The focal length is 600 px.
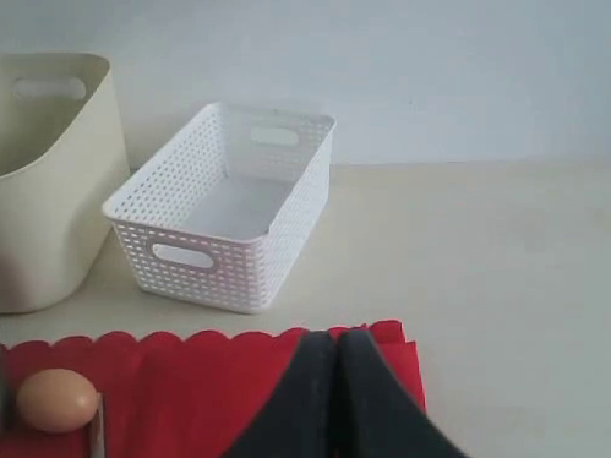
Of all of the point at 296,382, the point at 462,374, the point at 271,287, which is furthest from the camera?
the point at 271,287

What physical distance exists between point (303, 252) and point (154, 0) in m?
0.285

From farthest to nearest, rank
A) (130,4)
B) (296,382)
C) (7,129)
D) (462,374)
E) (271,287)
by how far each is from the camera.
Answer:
(7,129), (130,4), (271,287), (462,374), (296,382)

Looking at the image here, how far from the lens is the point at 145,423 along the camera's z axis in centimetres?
44.2

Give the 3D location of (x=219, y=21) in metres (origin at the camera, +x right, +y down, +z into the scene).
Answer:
(-0.085, -0.207, 0.600)

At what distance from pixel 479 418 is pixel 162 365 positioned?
0.241 m

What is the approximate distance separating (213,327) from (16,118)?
1.143ft

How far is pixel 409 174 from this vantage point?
679 mm

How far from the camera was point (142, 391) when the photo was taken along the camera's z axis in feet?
1.517

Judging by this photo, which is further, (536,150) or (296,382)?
(536,150)

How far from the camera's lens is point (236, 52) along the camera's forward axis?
620mm

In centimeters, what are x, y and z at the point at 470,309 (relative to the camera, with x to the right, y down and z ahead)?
(14.1, 6.9, 51.5)

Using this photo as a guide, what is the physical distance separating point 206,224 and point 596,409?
38.5cm

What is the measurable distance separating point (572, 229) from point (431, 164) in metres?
0.173

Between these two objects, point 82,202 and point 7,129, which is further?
point 7,129

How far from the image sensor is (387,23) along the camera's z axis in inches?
23.37

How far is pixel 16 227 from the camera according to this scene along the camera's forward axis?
1.561ft

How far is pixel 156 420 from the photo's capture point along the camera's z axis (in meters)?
0.443

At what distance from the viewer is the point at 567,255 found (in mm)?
561

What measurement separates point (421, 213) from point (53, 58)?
412 millimetres

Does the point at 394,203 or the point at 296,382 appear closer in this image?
the point at 296,382

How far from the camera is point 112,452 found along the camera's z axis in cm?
42.7

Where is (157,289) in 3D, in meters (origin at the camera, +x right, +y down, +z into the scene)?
(-0.129, 0.053, 0.535)
